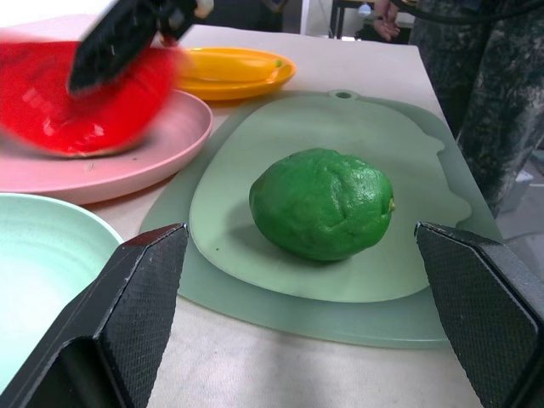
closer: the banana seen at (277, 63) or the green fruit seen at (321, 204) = green fruit
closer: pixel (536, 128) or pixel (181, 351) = pixel (181, 351)
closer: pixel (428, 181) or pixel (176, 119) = pixel (428, 181)
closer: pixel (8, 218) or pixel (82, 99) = pixel (8, 218)
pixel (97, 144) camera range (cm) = 25.0
